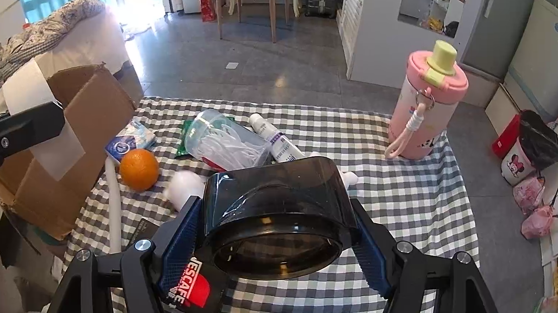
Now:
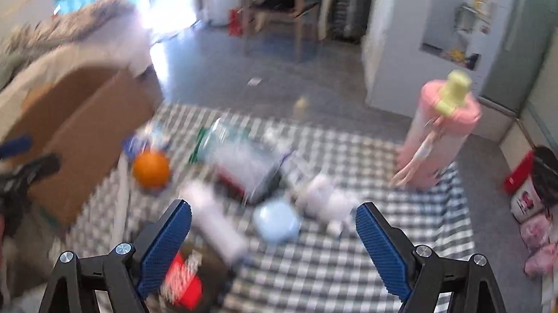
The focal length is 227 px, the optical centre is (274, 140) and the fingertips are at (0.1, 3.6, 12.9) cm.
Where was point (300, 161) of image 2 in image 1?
[290, 142]
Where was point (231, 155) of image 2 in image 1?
[220, 142]
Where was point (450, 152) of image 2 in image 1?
[441, 121]
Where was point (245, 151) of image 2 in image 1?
[233, 137]
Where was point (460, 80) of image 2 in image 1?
[446, 50]
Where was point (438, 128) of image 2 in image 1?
[428, 98]
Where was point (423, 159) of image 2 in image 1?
[415, 130]
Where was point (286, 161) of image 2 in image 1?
[276, 144]
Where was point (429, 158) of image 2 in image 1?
[420, 129]
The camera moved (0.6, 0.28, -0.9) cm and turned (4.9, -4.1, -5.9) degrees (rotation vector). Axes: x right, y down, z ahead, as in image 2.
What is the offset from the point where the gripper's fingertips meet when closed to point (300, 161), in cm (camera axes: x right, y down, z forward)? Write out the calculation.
Same point in image 1: (290, 142)
Lens distortion: small
Without the rotation = (290, 142) rotated by (-4.9, 4.1, 5.9) degrees = (305, 164)
Shift in x = 305 - 300 = 5 px, too small to triangulate
Depth ≈ 32.4 cm
Right of the camera = (x - centre x) * depth / focal length = (300 - 274) * 32.4 / 227 = 3.7 cm
Down from the camera = (y - centre y) * depth / focal length = (161 - 140) * 32.4 / 227 = 3.0 cm
Offset = (right, down, depth) - fingertips = (3.7, 3.0, 32.4) - (0.1, 3.6, 12.9) = (3.6, -0.6, 19.5) cm
Between the fingers? no
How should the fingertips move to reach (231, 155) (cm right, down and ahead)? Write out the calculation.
Same point in image 1: (220, 142)
Lens distortion: small
Without the rotation = (220, 142) rotated by (-4.9, 4.1, 5.9) degrees = (236, 157)
Shift in x = 236 - 231 = 5 px, too small to triangulate
Depth ≈ 25.8 cm
Right of the camera = (x - centre x) * depth / focal length = (231 - 274) * 25.8 / 227 = -4.9 cm
Down from the camera = (y - centre y) * depth / focal length = (155 - 140) * 25.8 / 227 = 1.7 cm
Offset = (right, down, depth) - fingertips = (-4.9, 1.7, 25.8) - (0.1, 3.6, 12.9) = (-5.0, -1.9, 12.9) cm
Between the fingers? no
